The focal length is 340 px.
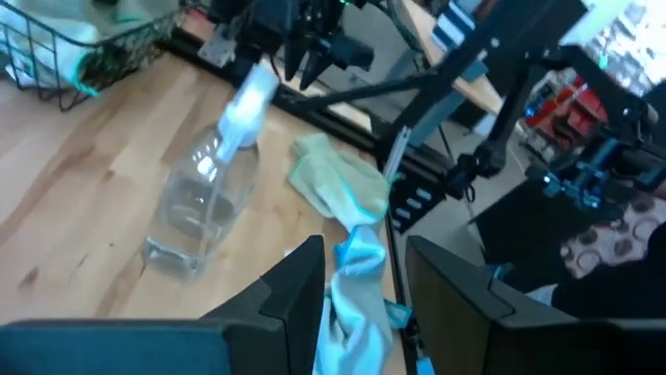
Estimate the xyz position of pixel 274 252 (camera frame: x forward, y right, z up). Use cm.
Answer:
(47.8, -8.7, -8.7)

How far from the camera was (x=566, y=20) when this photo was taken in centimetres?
344.3

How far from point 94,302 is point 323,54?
0.395 metres

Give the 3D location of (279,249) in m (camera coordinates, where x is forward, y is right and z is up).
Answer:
(0.485, -0.081, -0.084)

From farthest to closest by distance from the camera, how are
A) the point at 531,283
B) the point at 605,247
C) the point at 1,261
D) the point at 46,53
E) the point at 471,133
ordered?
the point at 471,133
the point at 531,283
the point at 605,247
the point at 46,53
the point at 1,261

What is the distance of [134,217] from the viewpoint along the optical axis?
0.398 metres

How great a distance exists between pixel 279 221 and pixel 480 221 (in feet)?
9.222

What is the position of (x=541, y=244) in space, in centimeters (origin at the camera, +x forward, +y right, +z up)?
(235.9, 145.2, -37.6)

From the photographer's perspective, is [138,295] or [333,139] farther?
[333,139]

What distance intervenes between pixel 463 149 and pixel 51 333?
4245 millimetres

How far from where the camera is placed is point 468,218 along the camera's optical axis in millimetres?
3075

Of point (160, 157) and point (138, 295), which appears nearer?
point (138, 295)

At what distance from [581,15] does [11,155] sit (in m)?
4.600

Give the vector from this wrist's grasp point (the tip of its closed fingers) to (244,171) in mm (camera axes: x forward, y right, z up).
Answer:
(187, -91, 36)

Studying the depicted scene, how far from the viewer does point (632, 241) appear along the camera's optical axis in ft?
6.255

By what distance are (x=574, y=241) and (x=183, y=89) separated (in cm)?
246.9

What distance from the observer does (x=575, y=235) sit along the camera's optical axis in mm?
2181

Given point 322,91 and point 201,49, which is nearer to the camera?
point 201,49

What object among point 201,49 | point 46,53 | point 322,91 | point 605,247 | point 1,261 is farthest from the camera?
point 605,247

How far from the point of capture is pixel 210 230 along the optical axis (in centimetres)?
32.7

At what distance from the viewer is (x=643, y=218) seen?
1.904m

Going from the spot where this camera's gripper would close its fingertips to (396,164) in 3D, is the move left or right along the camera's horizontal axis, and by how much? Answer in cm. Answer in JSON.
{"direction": "right", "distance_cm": 13.0}

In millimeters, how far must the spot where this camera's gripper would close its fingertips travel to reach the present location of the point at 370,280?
406

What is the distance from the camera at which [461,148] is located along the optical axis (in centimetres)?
395.7

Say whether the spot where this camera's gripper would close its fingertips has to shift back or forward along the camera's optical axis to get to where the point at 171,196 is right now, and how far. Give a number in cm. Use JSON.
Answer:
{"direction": "forward", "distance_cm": 19.2}

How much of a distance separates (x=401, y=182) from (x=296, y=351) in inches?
32.98

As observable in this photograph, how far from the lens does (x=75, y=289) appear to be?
1.050 ft
